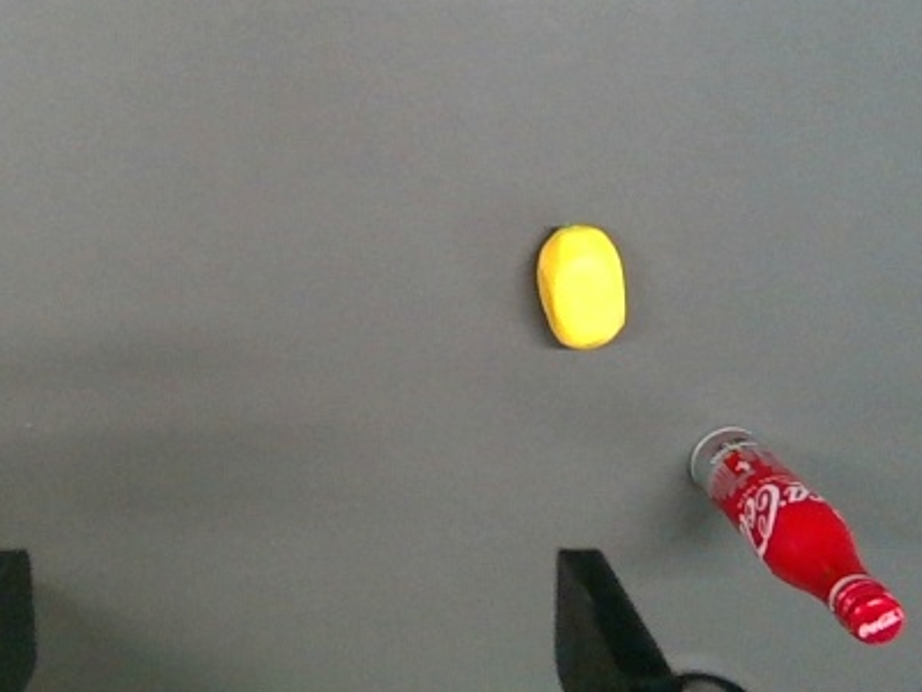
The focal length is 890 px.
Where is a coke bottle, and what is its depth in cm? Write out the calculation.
Position in the image: (791, 531)
Opposite edges: (769, 569), (831, 507)
Span in the image = √((831 − 769)² + (569 − 507)²) = 88 px
Physical span ≈ 4.9 cm
Depth = focal length × physical span ÷ span in the image = 890 × 4.9 ÷ 88 = 49.6 cm
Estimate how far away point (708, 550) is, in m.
0.63
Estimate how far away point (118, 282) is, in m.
0.59
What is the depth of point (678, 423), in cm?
61.3
